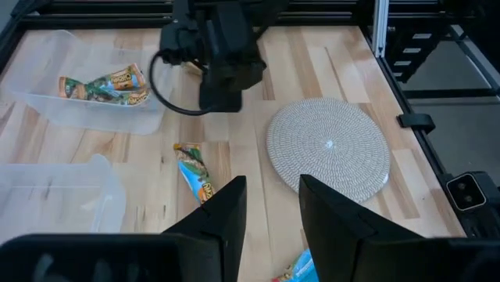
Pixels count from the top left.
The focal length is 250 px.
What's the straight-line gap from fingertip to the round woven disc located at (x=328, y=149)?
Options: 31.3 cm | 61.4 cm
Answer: 31.3 cm
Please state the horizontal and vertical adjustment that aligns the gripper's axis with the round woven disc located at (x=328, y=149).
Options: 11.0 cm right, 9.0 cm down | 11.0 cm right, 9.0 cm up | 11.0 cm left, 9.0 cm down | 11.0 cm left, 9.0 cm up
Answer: 11.0 cm right, 9.0 cm down
